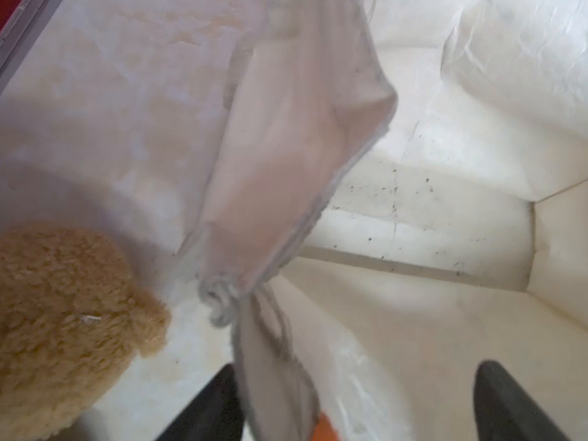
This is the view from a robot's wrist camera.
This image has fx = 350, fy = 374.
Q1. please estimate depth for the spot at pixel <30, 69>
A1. Around 0.33 metres.

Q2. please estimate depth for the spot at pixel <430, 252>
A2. Around 0.32 metres.

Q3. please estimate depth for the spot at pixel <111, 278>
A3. Around 0.25 metres.

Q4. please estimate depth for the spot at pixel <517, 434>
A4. Around 0.07 metres.

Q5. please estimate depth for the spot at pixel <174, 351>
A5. Around 0.30 metres.

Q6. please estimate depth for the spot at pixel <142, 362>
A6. Around 0.30 metres.

